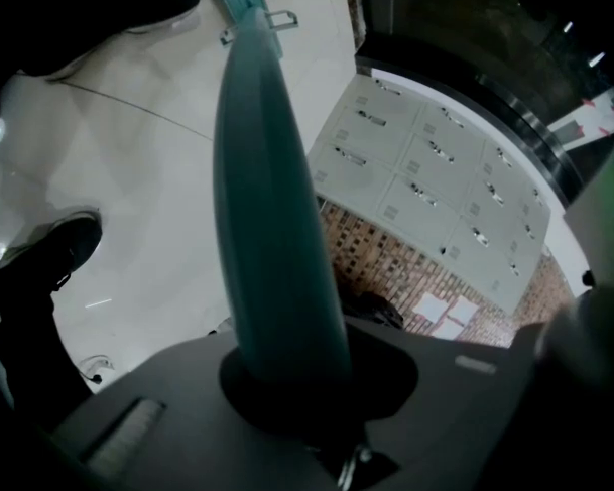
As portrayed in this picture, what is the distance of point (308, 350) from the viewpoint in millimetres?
59

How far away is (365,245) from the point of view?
43.52 inches

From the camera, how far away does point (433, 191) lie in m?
0.598

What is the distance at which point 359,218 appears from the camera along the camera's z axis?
3.589 ft

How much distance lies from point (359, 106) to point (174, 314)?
133.8 centimetres

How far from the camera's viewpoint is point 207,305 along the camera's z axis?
2.073 ft

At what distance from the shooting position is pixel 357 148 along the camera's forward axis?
0.684m

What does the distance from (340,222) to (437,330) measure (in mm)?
1280

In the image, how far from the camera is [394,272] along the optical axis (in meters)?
1.057

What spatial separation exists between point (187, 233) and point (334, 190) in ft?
2.178

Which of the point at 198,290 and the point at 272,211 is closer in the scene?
the point at 272,211

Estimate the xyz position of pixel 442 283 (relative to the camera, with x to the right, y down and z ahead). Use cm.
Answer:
(106.1, 30.5, 94.0)

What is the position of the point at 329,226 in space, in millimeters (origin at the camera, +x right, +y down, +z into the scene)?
(173, -150, 1173)

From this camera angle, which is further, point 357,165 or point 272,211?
point 357,165

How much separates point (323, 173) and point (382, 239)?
0.659m

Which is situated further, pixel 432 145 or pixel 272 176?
pixel 432 145

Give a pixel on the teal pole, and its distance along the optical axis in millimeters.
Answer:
(273,190), 62 millimeters

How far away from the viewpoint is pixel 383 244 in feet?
3.483
